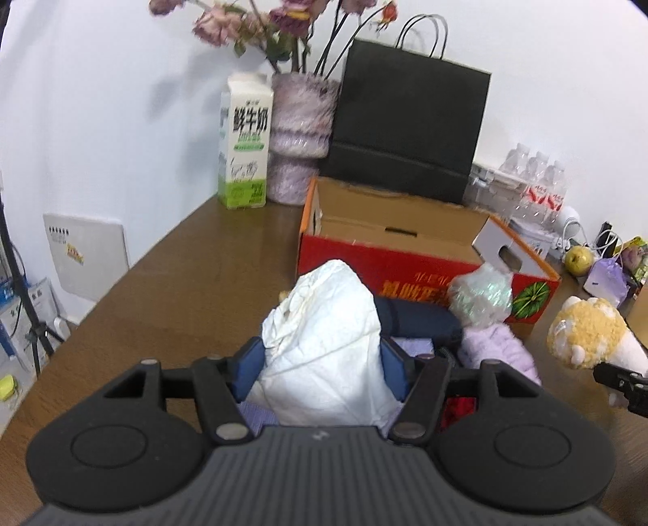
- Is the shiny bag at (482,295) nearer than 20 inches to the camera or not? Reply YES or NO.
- YES.
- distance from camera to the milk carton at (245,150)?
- 17.9 inches.
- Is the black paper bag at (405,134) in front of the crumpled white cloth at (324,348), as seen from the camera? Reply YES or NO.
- NO.
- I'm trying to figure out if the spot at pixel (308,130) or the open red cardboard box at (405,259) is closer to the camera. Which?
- The open red cardboard box at (405,259).
